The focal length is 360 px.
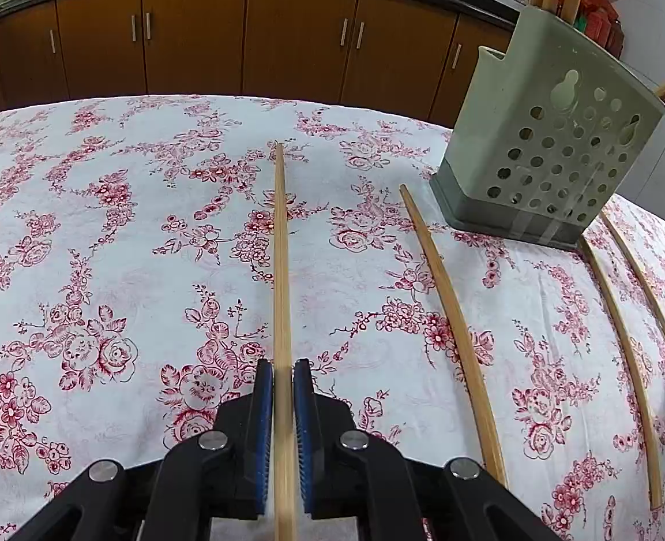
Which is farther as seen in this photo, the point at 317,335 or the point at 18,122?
the point at 18,122

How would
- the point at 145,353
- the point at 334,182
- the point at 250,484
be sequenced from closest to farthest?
the point at 250,484 < the point at 145,353 < the point at 334,182

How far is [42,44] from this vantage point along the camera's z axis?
83.2cm

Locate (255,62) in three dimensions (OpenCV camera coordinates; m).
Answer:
(-0.256, -0.762, 1.120)

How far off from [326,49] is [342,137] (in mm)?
1100

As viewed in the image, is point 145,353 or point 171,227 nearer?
point 145,353

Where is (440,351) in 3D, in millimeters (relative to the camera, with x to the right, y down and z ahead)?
(49, 35, 151)

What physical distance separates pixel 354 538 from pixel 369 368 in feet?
0.220

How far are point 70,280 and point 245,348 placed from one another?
9.1 centimetres

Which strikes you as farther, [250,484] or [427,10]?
[427,10]

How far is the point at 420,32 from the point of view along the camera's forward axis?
1.065 m

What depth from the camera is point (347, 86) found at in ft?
4.024

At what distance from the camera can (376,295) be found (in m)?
0.165

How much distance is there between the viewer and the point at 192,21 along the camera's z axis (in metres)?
0.955

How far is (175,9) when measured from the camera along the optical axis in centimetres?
90.5

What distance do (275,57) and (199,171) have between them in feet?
3.816

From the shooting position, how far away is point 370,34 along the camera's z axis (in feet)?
3.520

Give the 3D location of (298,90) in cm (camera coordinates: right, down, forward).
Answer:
(-11.0, -68.1, 122.2)

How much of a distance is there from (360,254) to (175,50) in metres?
1.295

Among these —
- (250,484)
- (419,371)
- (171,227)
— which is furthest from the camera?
(171,227)

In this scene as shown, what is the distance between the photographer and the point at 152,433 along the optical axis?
0.102m

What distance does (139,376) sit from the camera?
0.375 feet

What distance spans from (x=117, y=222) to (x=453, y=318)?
17.7 centimetres
